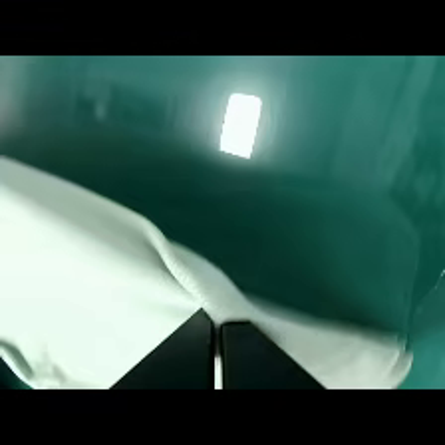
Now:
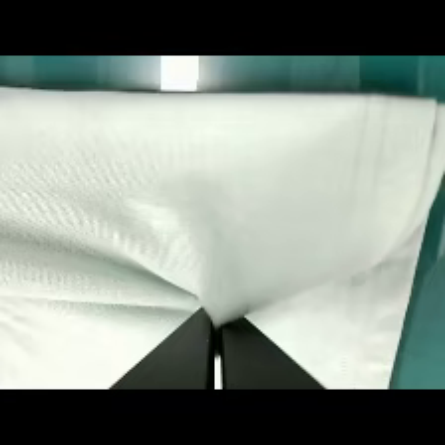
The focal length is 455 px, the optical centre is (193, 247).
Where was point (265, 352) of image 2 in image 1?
on the gripper
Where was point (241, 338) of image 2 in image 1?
on the gripper
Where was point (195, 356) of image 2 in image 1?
on the gripper
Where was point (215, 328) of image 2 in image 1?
on the gripper
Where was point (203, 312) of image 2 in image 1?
on the gripper
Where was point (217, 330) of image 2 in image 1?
on the gripper
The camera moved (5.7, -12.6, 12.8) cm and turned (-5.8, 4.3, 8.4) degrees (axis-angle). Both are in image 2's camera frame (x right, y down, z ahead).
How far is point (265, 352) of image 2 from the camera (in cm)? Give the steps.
In image 1: it moves with the camera, so can't triangulate
Depth ≈ 12.1 cm
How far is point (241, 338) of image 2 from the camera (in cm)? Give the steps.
In image 1: it moves with the camera, so can't triangulate
Depth ≈ 13.1 cm
